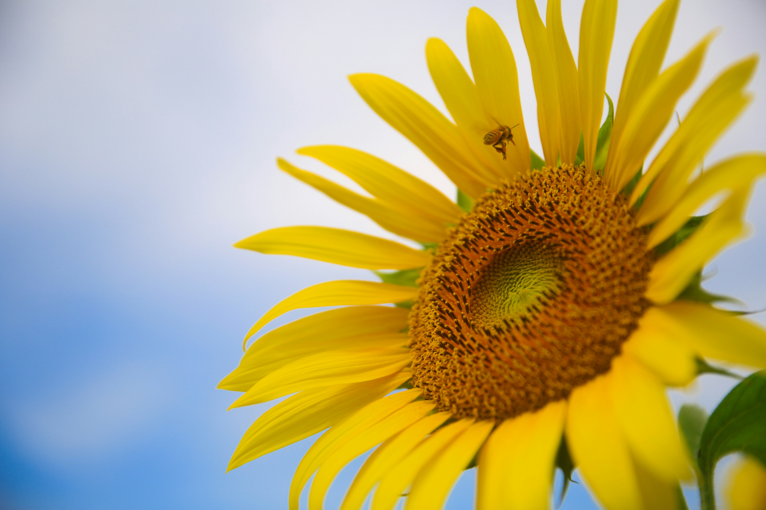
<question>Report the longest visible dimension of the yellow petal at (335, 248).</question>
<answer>7.7 cm end to end.</answer>
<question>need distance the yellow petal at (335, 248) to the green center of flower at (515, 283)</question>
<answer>Close to 7.2 cm.</answer>
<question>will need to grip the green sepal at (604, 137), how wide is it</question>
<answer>That'd be about 1.2 cm.</answer>
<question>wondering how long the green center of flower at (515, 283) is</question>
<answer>I'd put the green center of flower at (515, 283) at 3.8 cm.</answer>
